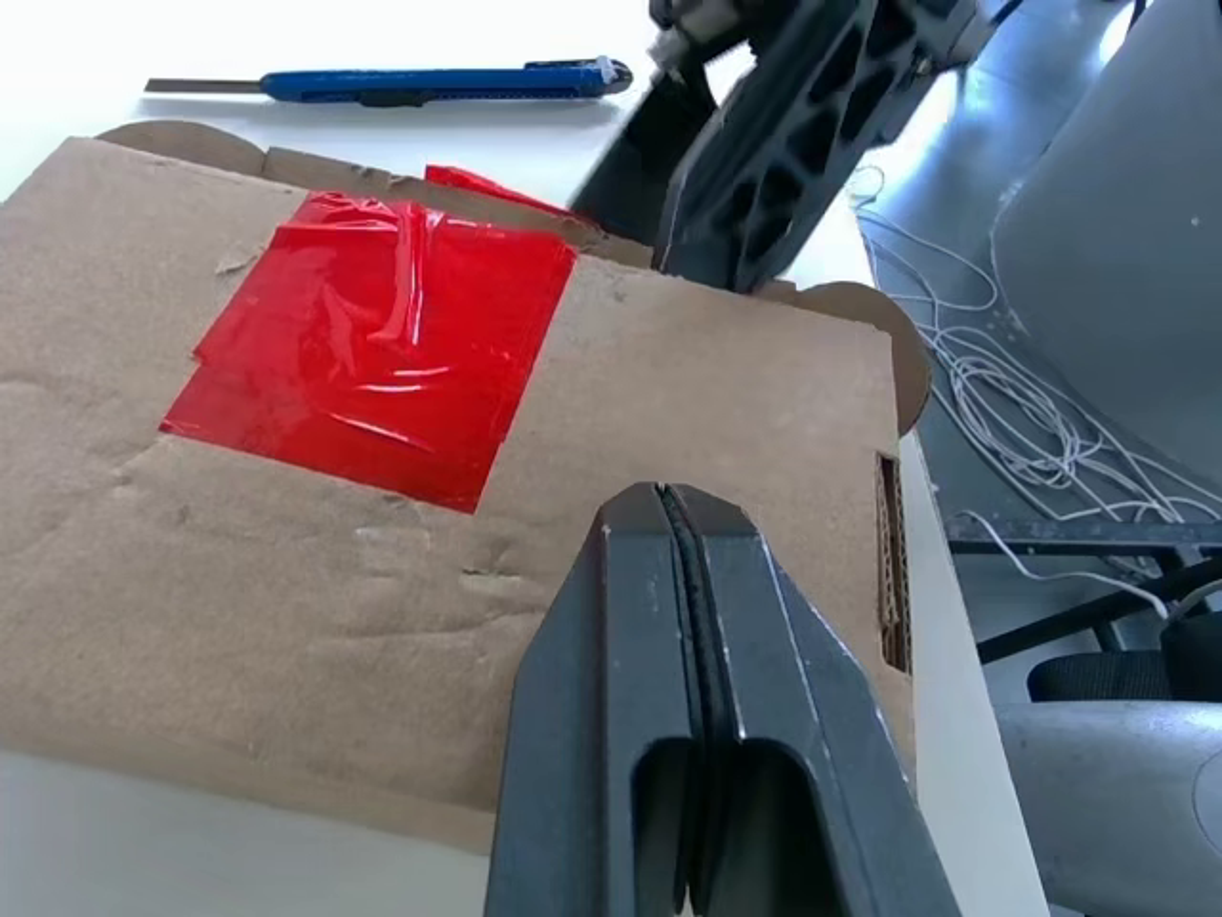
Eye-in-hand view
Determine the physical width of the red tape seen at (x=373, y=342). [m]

roughly 0.050 m

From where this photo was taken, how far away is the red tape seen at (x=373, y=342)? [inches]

Its depth is about 4.6 in.

